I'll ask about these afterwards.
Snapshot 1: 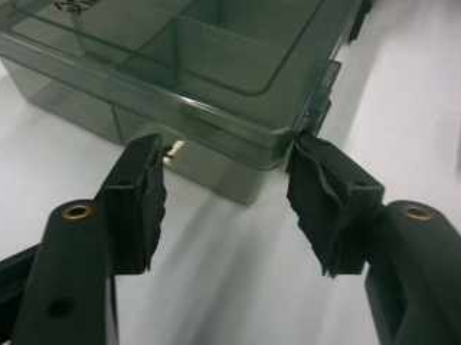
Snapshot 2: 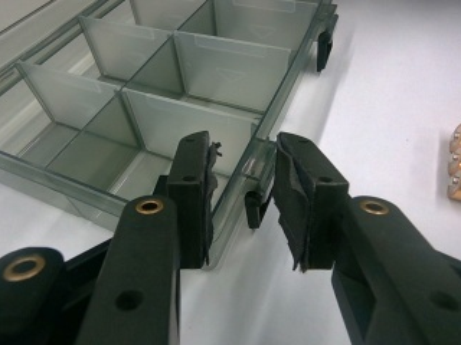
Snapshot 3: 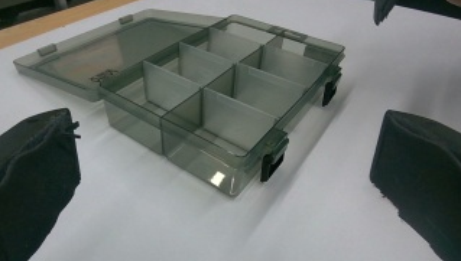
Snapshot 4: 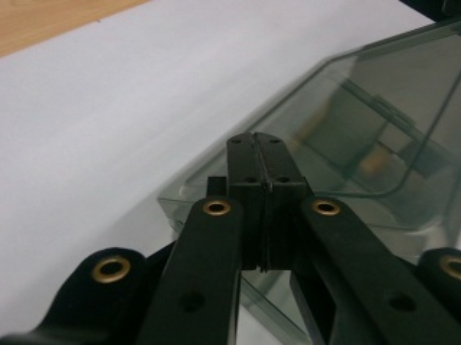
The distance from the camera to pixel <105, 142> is 232 mm.
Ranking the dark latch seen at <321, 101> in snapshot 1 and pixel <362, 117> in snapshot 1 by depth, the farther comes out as pixel <362, 117> in snapshot 1.
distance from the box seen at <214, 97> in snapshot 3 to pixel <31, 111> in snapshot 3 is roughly 166 mm
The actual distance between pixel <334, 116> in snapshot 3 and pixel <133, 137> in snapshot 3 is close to 182 mm.
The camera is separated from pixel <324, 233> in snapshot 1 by 84 mm.
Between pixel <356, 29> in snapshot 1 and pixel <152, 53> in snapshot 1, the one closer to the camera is pixel <152, 53> in snapshot 1.
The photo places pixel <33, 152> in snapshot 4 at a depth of 214 mm.
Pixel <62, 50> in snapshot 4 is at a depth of 267 mm.
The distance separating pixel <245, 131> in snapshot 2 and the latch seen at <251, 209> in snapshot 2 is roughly 30 mm.
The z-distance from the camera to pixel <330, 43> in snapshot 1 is 125 mm.
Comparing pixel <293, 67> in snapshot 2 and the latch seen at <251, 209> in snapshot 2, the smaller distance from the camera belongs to the latch seen at <251, 209> in snapshot 2.
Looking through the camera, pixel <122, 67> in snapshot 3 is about 325 mm away.
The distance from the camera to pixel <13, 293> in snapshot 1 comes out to 59 mm.
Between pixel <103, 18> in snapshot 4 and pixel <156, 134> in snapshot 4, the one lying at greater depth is pixel <103, 18> in snapshot 4.
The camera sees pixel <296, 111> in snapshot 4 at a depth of 296 mm.
